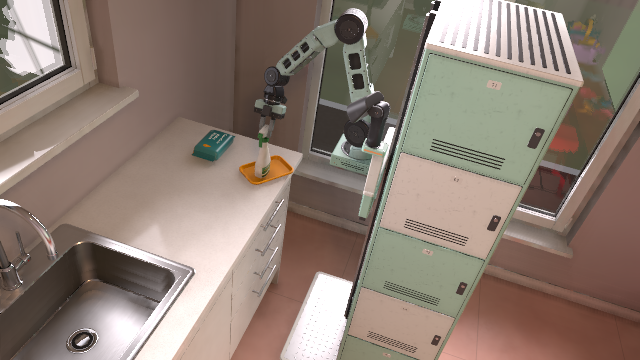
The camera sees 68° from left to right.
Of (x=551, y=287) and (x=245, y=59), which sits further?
(x=551, y=287)

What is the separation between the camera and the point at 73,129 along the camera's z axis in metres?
1.52

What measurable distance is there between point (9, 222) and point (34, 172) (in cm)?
16.3

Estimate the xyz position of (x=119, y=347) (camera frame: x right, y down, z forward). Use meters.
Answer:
(-0.624, 0.521, 1.486)

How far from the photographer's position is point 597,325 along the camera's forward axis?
2775mm

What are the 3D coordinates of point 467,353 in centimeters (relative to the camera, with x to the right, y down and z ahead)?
(77.5, 91.1, 250.7)

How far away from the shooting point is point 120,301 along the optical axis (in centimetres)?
161.5

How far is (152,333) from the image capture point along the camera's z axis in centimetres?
135.1

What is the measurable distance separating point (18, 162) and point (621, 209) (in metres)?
2.67

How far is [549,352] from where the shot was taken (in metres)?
2.58

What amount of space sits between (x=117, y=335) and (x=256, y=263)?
684 mm

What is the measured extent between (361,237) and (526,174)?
1858mm

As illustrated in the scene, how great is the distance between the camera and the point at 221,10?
234.3 centimetres

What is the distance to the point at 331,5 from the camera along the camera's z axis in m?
2.44

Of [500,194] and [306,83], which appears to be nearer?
[500,194]

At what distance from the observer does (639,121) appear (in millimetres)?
2291

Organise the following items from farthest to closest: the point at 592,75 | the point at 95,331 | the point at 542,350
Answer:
the point at 592,75
the point at 542,350
the point at 95,331

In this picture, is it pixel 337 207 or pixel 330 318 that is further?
pixel 337 207

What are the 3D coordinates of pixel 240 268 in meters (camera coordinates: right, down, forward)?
(-0.308, 0.343, 1.851)

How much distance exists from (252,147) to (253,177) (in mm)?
218

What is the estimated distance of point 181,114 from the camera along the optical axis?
2262 millimetres

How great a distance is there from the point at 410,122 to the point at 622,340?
230.2 centimetres

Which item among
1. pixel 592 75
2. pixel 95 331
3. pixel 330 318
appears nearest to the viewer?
pixel 95 331
